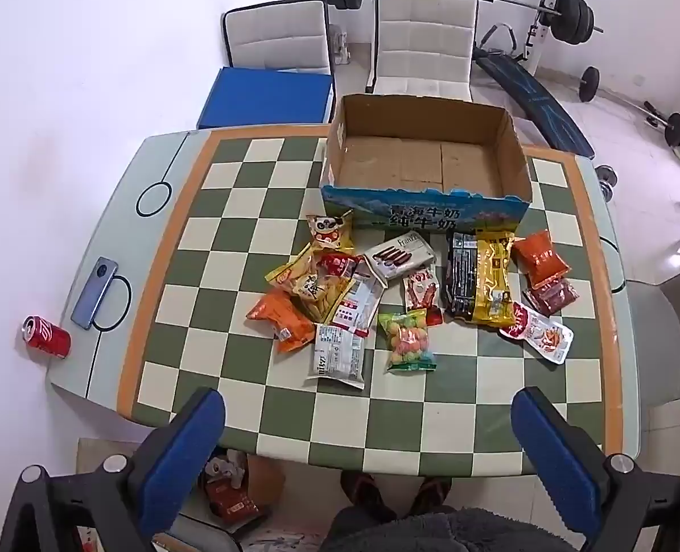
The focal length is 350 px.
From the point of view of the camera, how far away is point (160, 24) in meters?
0.704

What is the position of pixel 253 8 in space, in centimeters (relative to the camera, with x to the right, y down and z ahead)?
(-32.9, -95.4, 95.3)

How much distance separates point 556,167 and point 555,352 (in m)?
0.422

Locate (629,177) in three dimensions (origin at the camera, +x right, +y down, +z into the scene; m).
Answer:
(1.676, -0.602, 1.468)

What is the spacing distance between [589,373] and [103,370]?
2.769 ft

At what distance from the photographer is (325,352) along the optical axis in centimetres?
48.2

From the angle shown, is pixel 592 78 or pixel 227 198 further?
pixel 592 78

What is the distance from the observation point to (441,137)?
66.1 cm

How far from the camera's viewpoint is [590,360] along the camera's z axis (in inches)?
17.77

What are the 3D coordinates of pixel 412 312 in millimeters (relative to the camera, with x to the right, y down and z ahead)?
(108, 54, 508)

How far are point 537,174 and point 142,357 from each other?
2.747ft

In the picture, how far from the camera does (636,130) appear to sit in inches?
65.44

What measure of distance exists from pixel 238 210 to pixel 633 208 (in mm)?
1938

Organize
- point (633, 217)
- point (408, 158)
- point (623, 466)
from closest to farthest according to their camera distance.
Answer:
point (623, 466) → point (408, 158) → point (633, 217)

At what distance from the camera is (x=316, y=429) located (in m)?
0.458

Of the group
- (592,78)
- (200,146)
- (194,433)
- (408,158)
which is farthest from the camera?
(592,78)

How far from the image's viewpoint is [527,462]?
15.71 inches

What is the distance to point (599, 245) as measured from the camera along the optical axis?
540 mm

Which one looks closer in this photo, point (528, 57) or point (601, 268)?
point (601, 268)

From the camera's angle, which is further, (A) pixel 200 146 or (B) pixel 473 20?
(B) pixel 473 20

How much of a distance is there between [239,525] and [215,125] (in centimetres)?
130.1

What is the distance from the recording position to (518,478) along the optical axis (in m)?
0.923

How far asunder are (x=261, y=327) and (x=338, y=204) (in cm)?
22.6
